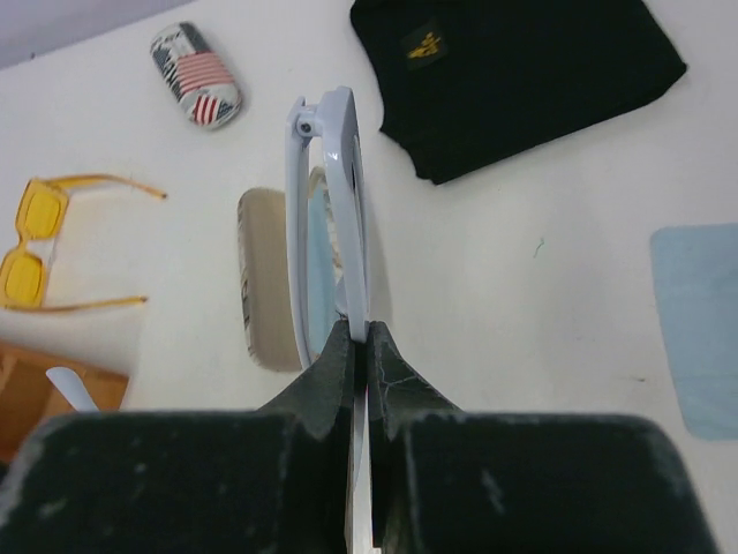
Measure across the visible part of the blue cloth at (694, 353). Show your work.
True size: about 13.7 cm
Edges: (694, 226), (694, 434)
Apparent size = 434 - 226 = 208 px
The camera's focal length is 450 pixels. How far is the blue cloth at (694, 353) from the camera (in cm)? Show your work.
Depth = focal length * true size / apparent size = 450 * 13.7 / 208 = 29.6 cm
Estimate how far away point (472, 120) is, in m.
0.362
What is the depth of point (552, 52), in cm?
35.9
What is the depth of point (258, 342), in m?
0.331
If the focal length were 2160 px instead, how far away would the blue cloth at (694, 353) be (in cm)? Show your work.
Depth = focal length * true size / apparent size = 2160 * 13.7 / 208 = 142.3 cm
